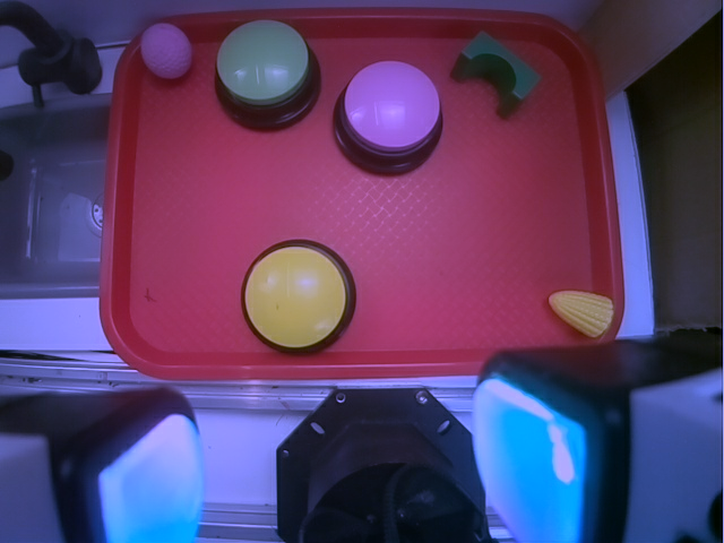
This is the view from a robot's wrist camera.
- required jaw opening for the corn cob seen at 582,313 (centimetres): 3.0
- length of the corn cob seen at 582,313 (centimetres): 4.9
